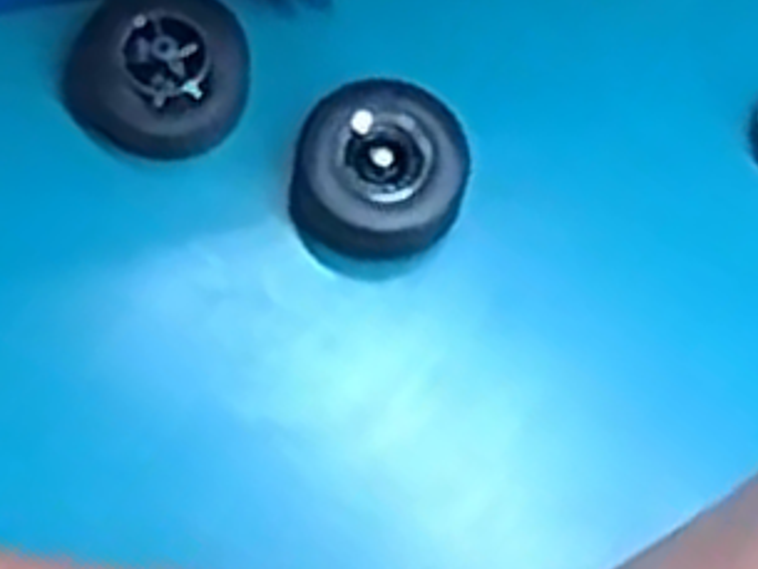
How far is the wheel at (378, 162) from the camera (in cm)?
40.1
